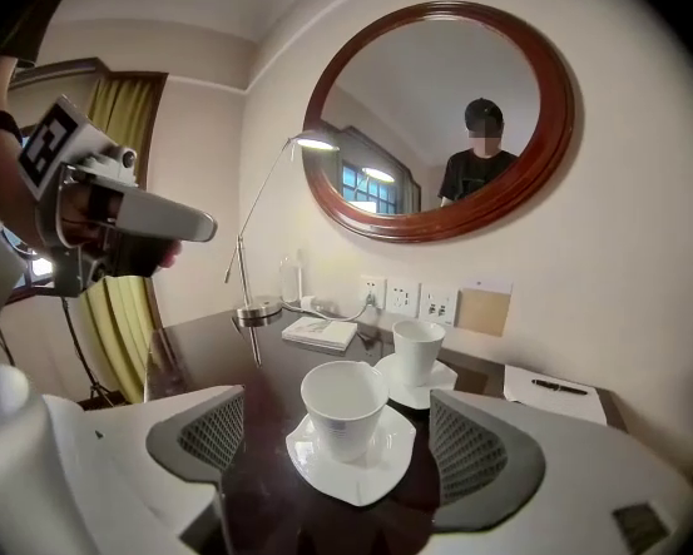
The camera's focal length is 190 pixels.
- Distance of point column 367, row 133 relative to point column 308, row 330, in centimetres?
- 56.9 centimetres
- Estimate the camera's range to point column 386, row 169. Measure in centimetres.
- Approximately 45.7 centimetres.
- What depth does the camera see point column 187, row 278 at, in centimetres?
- Roughly 94.5 centimetres.
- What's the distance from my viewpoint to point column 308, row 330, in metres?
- Roughly 0.471 metres.
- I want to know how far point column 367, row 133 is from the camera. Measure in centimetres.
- It's about 47.3 centimetres away.
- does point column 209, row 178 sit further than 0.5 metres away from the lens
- yes
